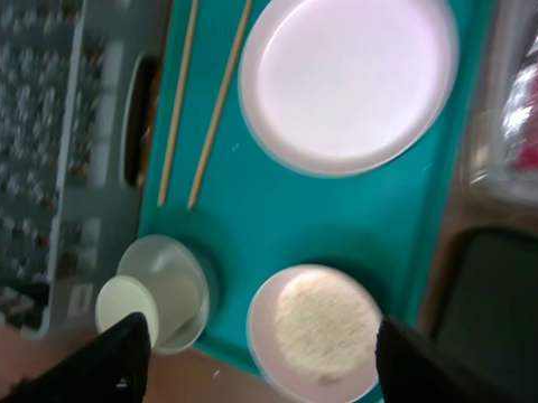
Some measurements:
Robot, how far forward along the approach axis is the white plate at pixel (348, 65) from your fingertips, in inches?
10.9 in
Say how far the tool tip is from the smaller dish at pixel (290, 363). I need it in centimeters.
27.7 cm
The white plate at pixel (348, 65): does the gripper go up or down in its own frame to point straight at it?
Up
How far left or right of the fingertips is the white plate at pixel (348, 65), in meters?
Right 0.076 m
